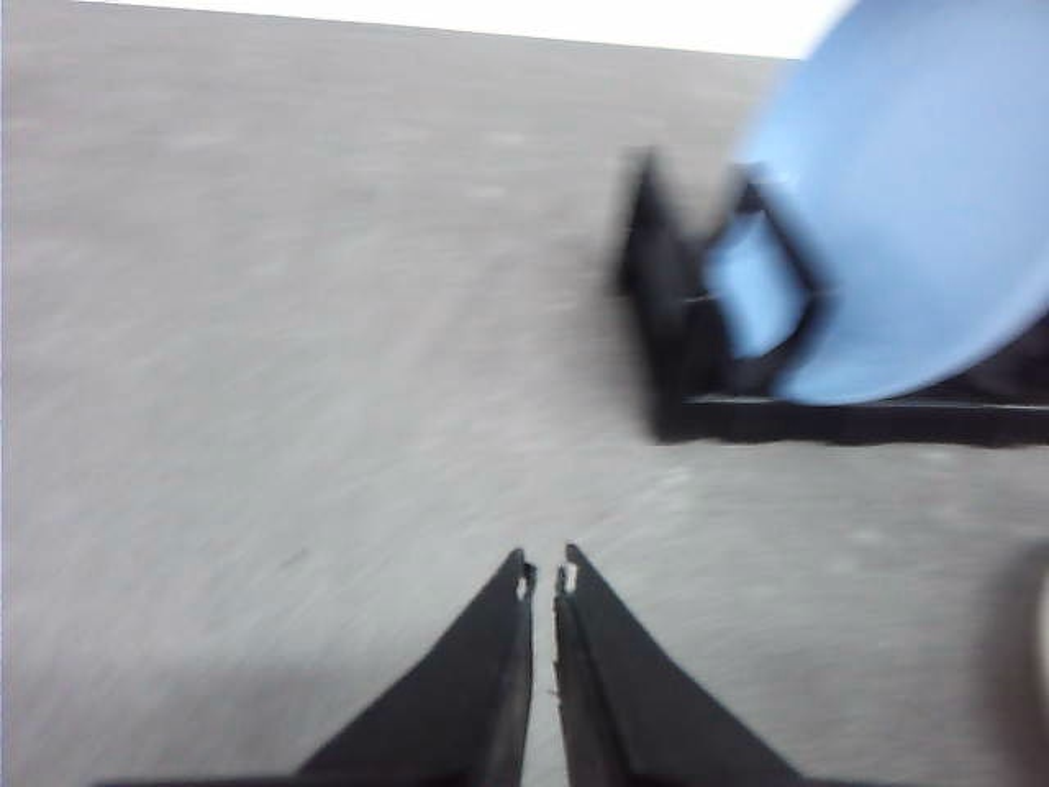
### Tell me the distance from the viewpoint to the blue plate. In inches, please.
approx. 13.0 in

